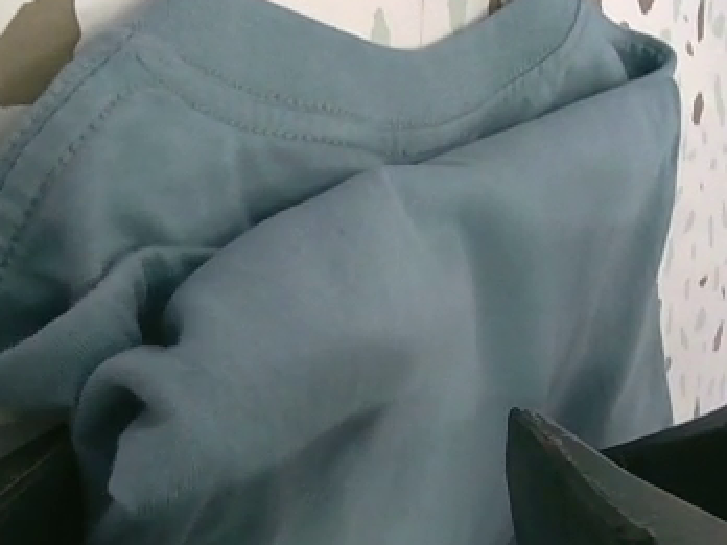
Between the spot at pixel column 462, row 439 and the spot at pixel column 661, row 404, how far is it, in millimeters? 145 millimetres
How far is the spot at pixel column 462, row 439 from where the picture was taken, in millimeters? 203 millimetres
how far is the spot at pixel column 86, row 449 from the spot at pixel column 604, row 262 in real life
Report lengths in millimeters. 181 millimetres
